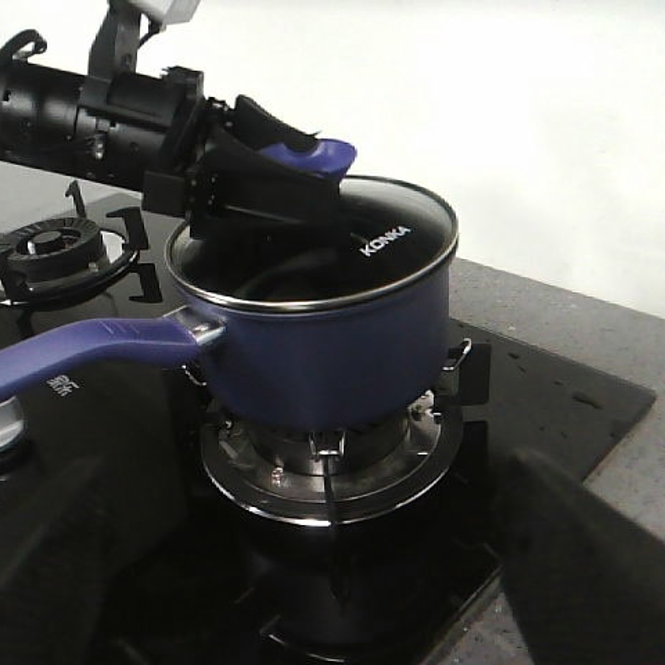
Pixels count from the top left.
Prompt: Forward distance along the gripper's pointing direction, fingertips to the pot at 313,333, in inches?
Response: Around 8.6 inches.

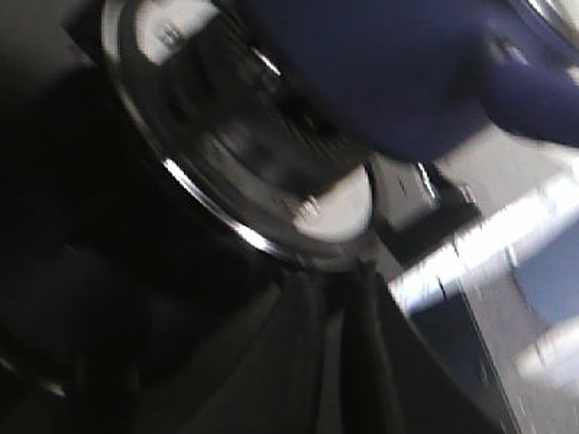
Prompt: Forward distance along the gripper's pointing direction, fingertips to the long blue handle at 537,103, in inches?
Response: Around 4.1 inches.

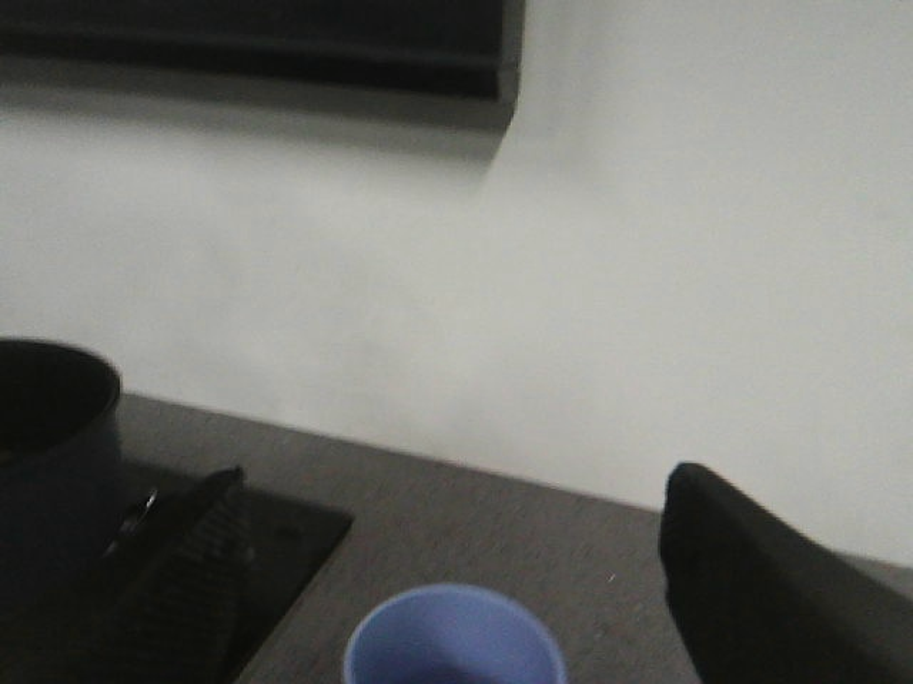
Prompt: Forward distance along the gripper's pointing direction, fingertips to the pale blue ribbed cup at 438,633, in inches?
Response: Around 5.8 inches.

